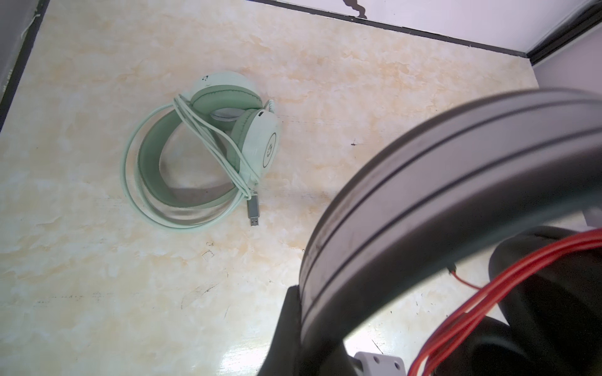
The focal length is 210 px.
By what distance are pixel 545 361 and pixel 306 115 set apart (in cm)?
37.8

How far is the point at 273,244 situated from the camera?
332mm

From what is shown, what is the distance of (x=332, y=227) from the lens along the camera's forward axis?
0.219ft

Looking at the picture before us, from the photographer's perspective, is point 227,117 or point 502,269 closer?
point 502,269

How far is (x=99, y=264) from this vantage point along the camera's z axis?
0.918ft

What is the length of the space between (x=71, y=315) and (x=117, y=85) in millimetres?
313

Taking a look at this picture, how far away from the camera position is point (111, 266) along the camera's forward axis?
282 mm

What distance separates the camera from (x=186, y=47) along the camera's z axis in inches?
15.15

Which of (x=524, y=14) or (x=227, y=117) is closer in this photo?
(x=227, y=117)

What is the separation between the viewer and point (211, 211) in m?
0.326

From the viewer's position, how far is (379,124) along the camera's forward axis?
43.3cm

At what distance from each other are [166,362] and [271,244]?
0.187 m

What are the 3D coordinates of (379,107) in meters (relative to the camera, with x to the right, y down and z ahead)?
(0.158, -0.141, 0.444)

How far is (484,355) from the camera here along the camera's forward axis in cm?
13.5

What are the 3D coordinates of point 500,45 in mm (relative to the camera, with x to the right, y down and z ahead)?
(575, -366, 616)

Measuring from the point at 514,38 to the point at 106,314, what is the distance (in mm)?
1060

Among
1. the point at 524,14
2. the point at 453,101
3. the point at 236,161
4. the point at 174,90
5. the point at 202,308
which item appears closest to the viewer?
the point at 236,161
